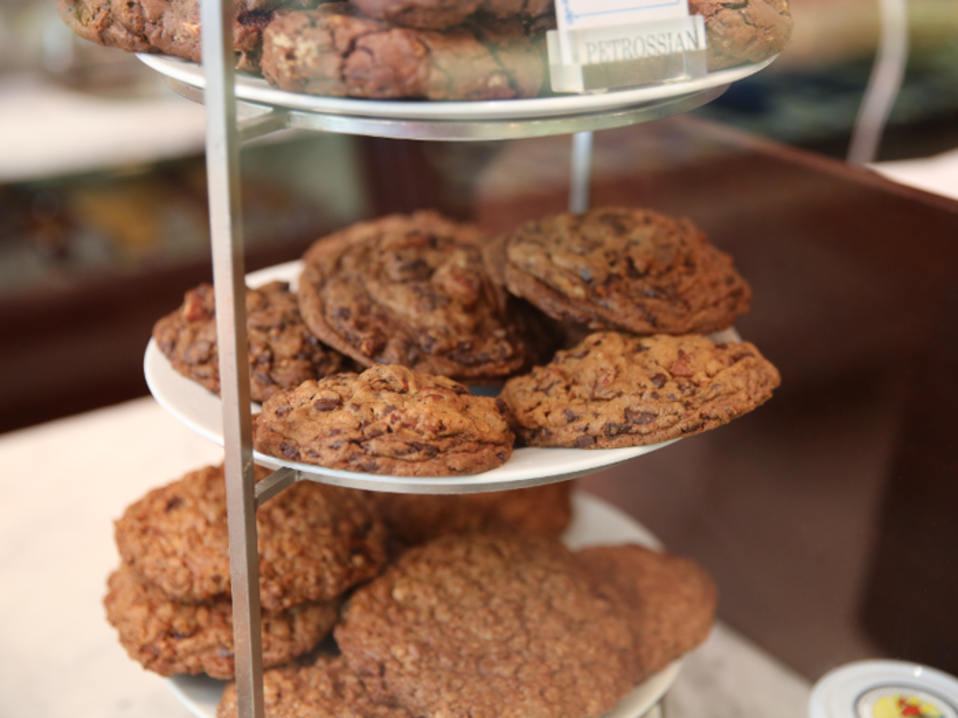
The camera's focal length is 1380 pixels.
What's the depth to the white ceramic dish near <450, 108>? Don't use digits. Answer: four hundred ninety-two millimetres
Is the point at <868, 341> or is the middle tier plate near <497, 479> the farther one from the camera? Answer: the point at <868, 341>
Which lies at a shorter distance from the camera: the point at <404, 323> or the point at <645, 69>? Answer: the point at <645, 69>
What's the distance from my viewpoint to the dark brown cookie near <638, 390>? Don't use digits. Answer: five hundred sixty-three millimetres
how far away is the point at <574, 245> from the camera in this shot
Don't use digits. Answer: six hundred twenty-two millimetres
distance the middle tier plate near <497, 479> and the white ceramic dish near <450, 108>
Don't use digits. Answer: one hundred forty-two millimetres
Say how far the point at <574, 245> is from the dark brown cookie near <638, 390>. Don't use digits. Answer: eighty-nine millimetres
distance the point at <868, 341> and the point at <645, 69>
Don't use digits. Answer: two hundred fifty-five millimetres
